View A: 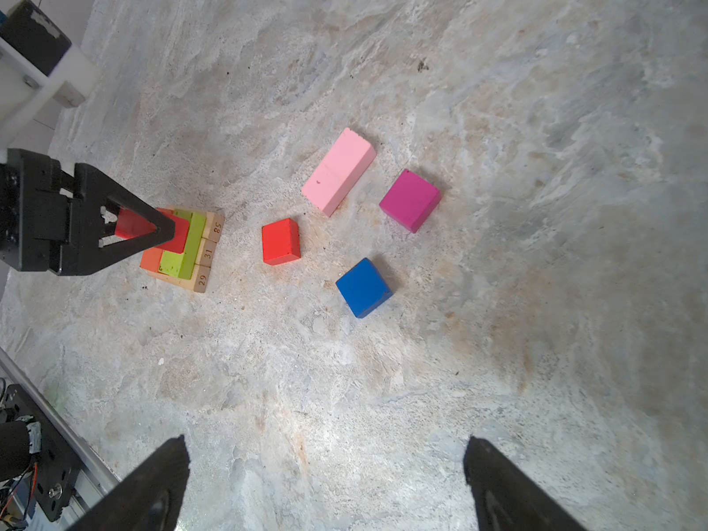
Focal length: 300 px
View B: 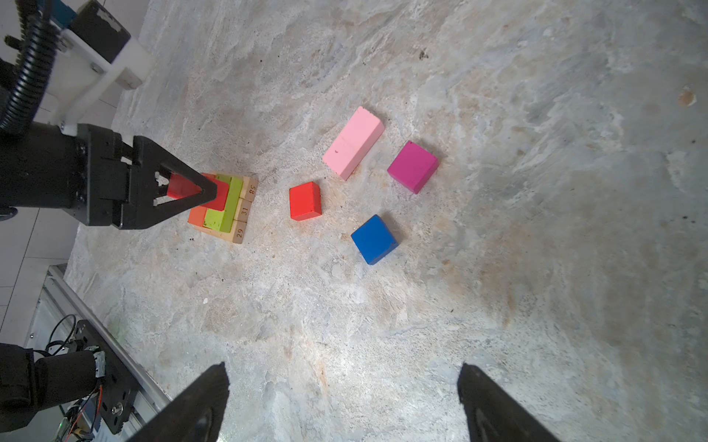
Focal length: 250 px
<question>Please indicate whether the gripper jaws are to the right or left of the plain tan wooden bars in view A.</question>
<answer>Right</answer>
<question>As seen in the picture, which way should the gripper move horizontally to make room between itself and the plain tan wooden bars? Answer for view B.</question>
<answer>Right</answer>
